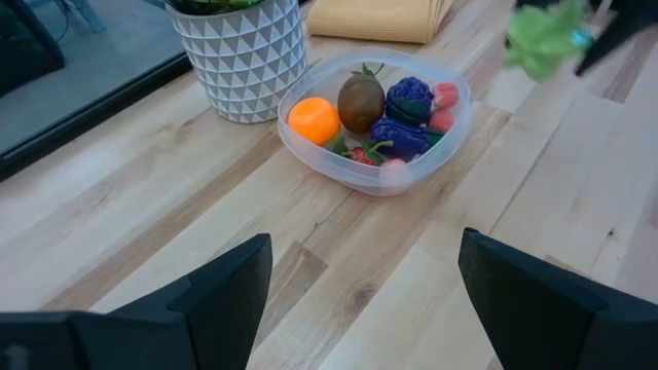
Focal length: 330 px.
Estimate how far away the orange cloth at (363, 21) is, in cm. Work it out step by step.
Real size: about 19.3 cm
Edges: (307, 21), (441, 21)
Size in pixels = 441 - 307 = 134 px
Distance from the camera = focal length * real size / size in pixels = 330 * 19.3 / 134 = 47.5 cm
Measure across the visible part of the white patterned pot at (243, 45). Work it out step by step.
Real size: about 12.3 cm
Edges: (193, 65), (307, 58)
Size in pixels = sqrt((307 - 193)^2 + (65 - 58)^2) = 114 px
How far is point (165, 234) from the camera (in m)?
0.310
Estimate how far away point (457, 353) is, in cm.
22.9
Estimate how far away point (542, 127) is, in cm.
35.2
